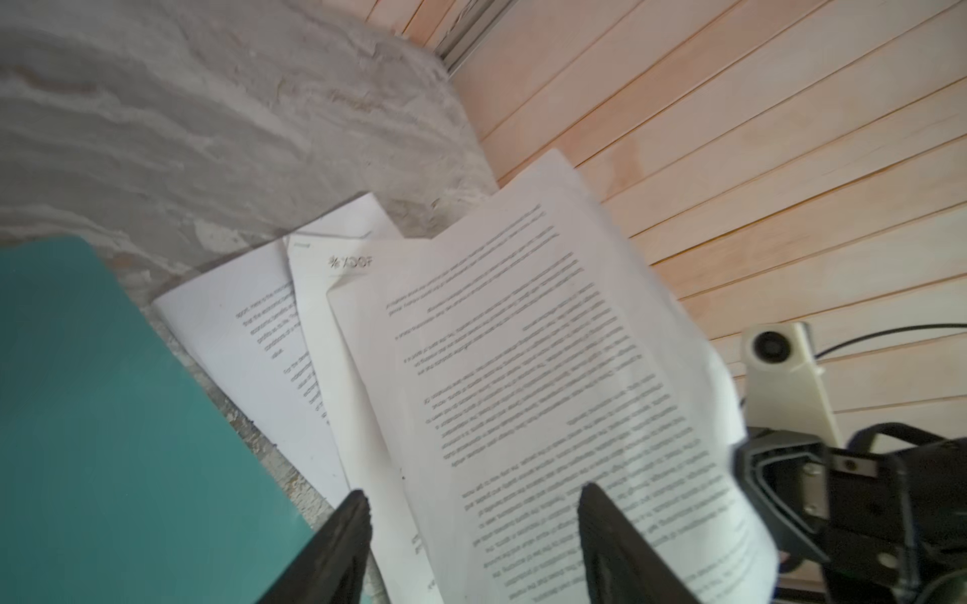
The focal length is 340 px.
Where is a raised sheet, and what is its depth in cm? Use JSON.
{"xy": [523, 366], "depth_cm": 22.0}
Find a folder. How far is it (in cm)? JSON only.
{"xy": [105, 418], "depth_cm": 16.3}
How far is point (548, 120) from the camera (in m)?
0.551
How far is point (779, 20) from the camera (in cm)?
39.4
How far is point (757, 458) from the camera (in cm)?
19.1
